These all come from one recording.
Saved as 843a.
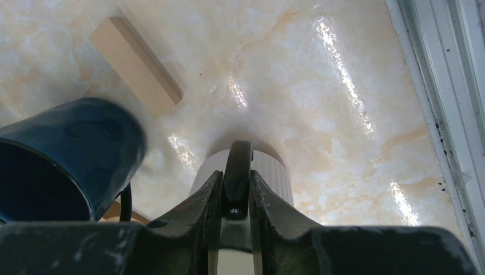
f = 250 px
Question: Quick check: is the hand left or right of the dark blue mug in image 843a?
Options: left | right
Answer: right

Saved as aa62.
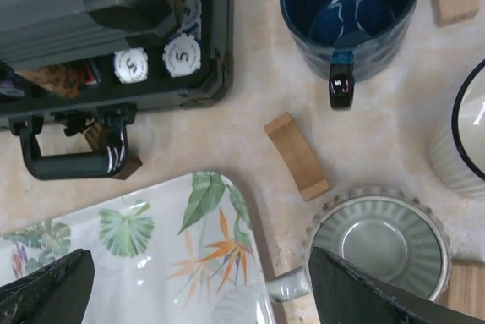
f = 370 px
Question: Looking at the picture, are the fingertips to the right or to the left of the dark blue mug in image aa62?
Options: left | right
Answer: left

